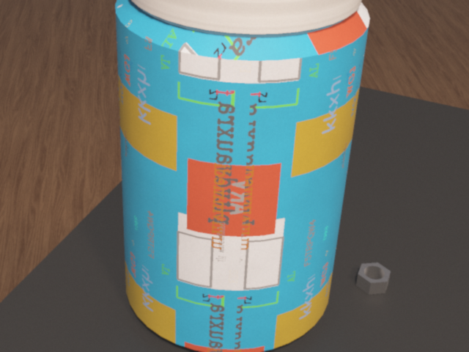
Q1. How far away does the nut at x=374, y=273 sit from the point where this was shot, in inches?
A1. 13.7

Q2. between the spot at pixel x=200, y=123 and the spot at pixel x=120, y=218 which is further from camera
A2. spot at pixel x=120, y=218

Q3. From where the camera sits, does the spot at pixel x=86, y=196 lie nearer than the spot at pixel x=326, y=339? Reply YES or NO.
A3. NO.

